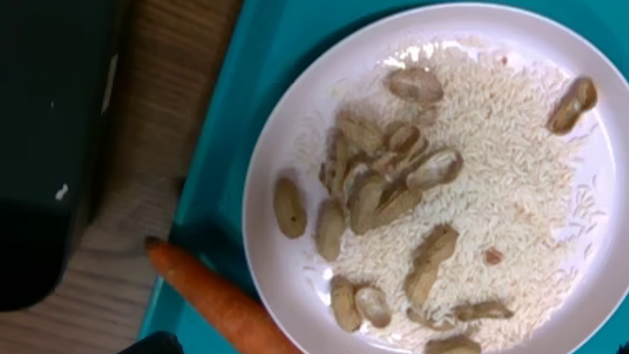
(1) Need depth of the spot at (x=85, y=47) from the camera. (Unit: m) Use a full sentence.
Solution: Measured from the camera, the spot at (x=85, y=47) is 0.233 meters away.
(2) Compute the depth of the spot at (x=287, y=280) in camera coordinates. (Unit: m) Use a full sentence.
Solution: The distance from the camera to the spot at (x=287, y=280) is 0.251 meters.
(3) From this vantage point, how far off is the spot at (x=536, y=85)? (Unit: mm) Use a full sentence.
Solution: In this image, the depth of the spot at (x=536, y=85) is roughly 224 millimeters.
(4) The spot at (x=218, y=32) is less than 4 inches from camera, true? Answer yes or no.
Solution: no
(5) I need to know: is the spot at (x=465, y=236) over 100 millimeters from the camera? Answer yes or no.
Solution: yes
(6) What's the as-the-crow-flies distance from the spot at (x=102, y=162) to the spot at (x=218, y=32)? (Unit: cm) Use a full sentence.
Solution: The vector from the spot at (x=102, y=162) to the spot at (x=218, y=32) has a length of 7.6 centimeters.
